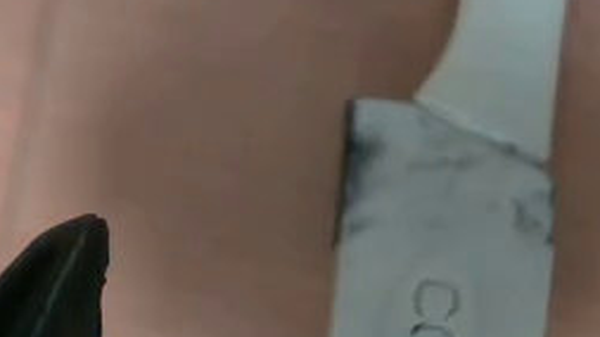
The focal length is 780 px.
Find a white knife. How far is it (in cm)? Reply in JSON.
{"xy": [444, 217], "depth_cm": 17.2}
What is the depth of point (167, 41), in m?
0.190
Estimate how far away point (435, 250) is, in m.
0.172
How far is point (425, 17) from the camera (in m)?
0.190
